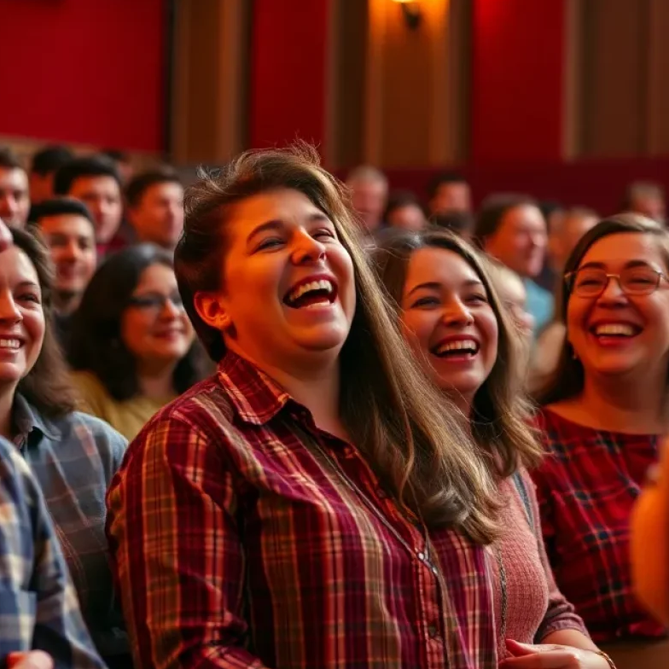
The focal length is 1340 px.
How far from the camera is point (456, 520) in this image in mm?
1818

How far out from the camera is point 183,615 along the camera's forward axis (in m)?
1.62

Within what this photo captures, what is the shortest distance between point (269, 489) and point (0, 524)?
0.41 meters

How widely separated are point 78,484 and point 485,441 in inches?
26.9

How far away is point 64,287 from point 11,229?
1.60m

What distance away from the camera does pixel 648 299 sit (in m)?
2.57

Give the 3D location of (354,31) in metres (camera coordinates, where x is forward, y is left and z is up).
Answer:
(8.07, -0.12, 1.83)

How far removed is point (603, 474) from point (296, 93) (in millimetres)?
6153

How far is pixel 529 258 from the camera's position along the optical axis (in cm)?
508

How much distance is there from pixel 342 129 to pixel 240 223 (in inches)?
250

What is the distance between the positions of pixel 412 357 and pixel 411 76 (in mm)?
5895

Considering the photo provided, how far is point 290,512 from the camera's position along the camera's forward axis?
5.48ft

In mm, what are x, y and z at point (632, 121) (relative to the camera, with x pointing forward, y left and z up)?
(6995, -1562, 1115)

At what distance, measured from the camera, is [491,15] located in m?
7.44

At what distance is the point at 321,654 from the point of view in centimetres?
165

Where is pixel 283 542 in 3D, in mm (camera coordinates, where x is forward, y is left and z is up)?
(1666, 63, -257)

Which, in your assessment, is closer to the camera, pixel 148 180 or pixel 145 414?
pixel 145 414

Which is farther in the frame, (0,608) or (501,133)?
(501,133)

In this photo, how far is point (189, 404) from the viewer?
1750 millimetres

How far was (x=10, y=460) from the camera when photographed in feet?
4.65

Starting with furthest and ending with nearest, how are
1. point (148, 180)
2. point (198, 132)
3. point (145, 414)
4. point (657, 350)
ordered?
1. point (198, 132)
2. point (148, 180)
3. point (145, 414)
4. point (657, 350)

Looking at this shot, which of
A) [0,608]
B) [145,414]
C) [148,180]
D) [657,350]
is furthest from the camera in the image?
[148,180]

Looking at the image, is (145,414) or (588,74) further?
(588,74)
